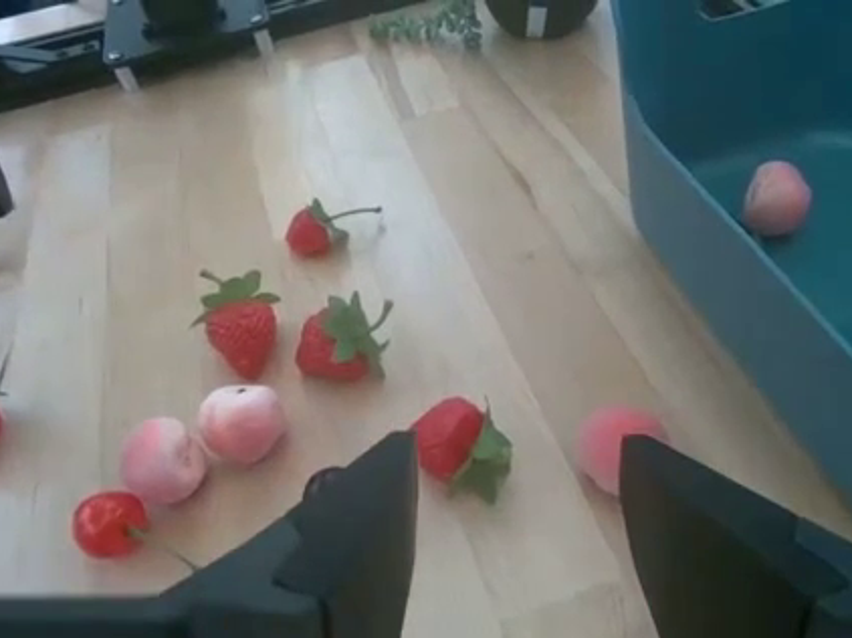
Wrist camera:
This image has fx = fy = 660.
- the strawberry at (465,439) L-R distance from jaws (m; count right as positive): -0.011
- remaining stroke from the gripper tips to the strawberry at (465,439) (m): 0.122
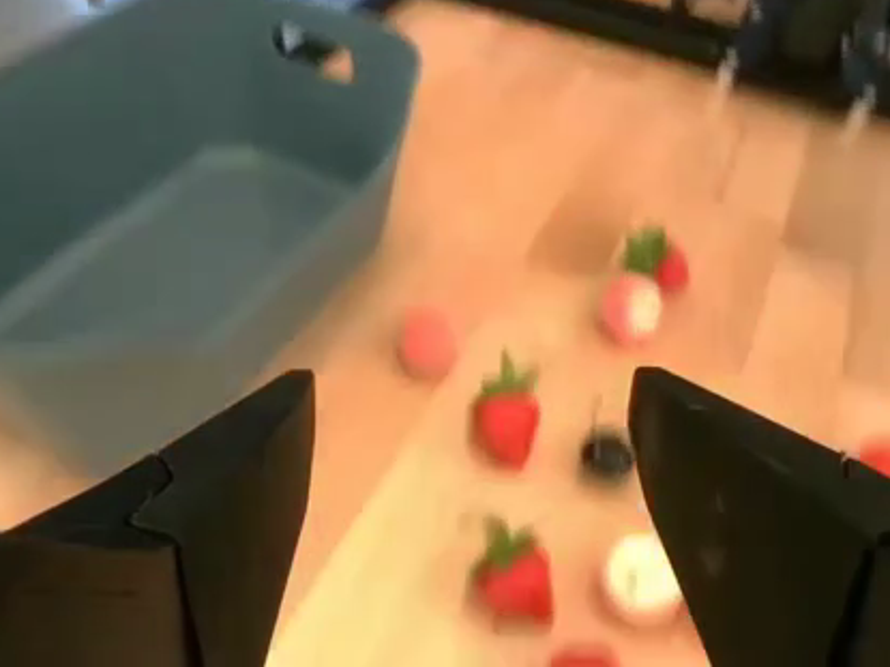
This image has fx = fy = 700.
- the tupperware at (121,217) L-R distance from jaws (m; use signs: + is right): -0.192
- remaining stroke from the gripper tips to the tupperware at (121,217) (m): 0.335
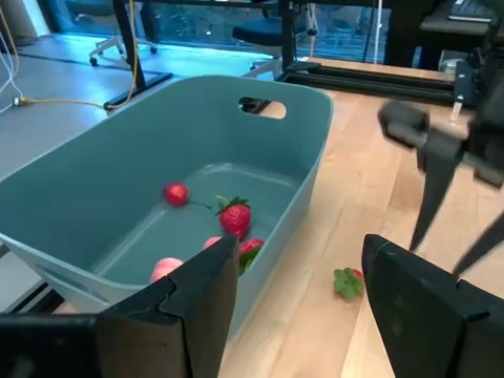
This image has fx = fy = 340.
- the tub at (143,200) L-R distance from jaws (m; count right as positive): -0.149
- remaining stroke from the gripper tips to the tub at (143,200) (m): 0.242
